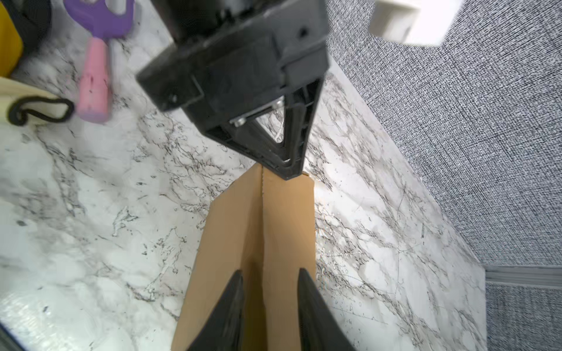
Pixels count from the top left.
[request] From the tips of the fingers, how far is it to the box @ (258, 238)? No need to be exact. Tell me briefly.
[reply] Distance from the fingertips to the box: 3 cm.
